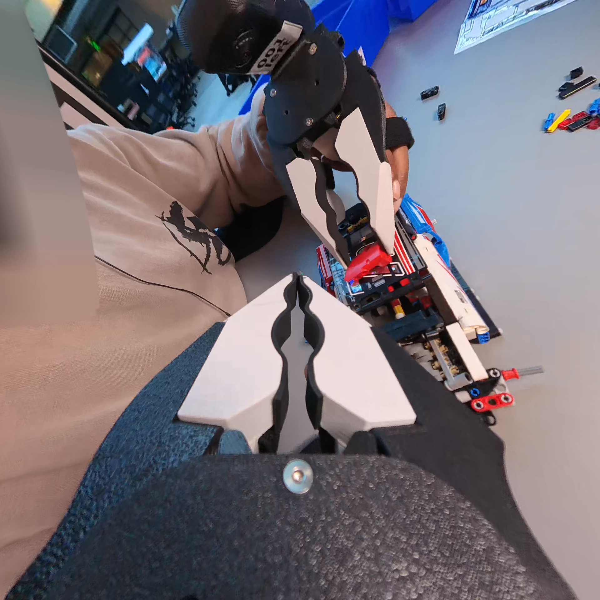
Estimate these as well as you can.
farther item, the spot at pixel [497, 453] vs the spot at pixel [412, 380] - the spot at pixel [497, 453]
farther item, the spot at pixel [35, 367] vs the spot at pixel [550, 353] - the spot at pixel [35, 367]
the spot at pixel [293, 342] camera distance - 318 mm
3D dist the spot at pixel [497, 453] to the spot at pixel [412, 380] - 154 mm
